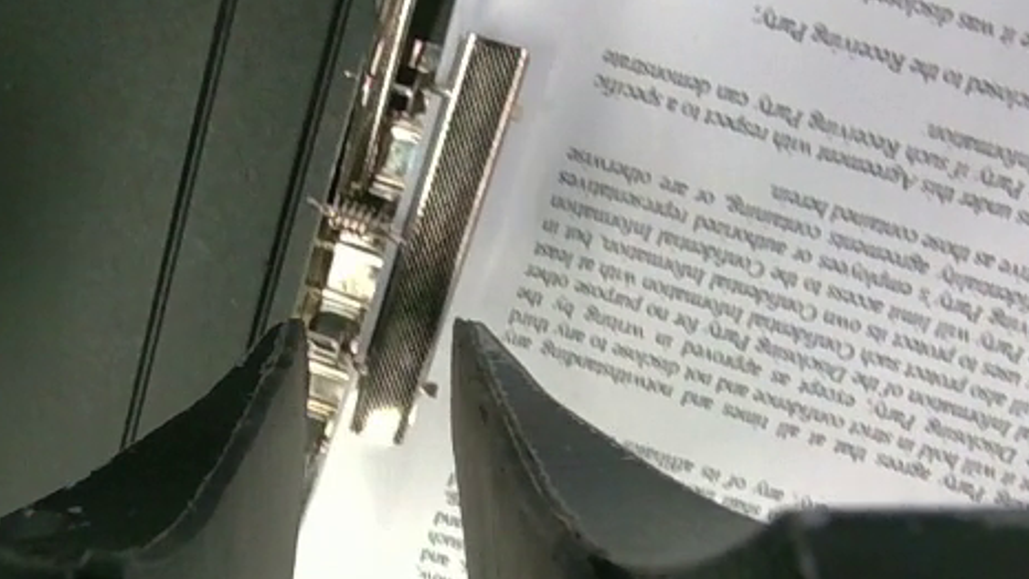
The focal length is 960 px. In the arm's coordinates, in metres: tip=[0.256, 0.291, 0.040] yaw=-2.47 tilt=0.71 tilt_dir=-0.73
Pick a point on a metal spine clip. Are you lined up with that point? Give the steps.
Metal spine clip: at (407, 208)
Spot straight below the gripper: (397, 307)
Error right in the picture ~ 0.002 m
Error up in the picture ~ 0.017 m
Picture right, in the arm's axes = (cos(yaw), sin(yaw)) = (cos(-2.47), sin(-2.47)) = (-0.783, -0.622)
Picture up, in the arm's axes = (-sin(yaw), cos(yaw)) = (0.622, -0.783)
Move = error right * picture right + error up * picture up = 0.002 * (-0.783, -0.622) + 0.017 * (0.622, -0.783) = (0.009, -0.015) m
New position = tip + move = (0.256, 0.291) + (0.009, -0.015) = (0.265, 0.276) m
Length of the move = sqrt(0.009**2 + (-0.015)**2) = 0.017 m
Lined up (within 0.02 m)? 0.017 < 0.02, so yes
